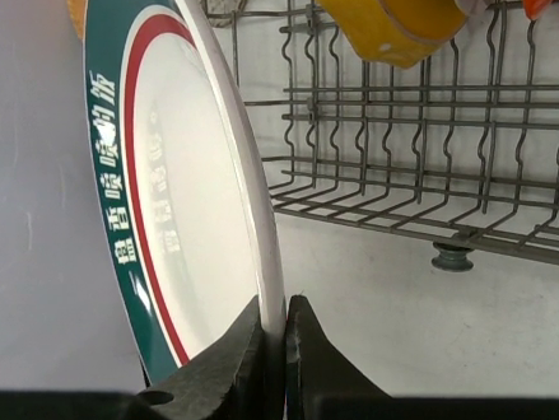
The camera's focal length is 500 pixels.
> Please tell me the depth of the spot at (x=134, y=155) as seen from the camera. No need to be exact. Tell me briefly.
Close to 25 centimeters.
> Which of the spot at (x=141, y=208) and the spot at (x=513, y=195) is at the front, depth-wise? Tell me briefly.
The spot at (x=141, y=208), it seems.
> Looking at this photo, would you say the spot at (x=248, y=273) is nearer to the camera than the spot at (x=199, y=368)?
No.
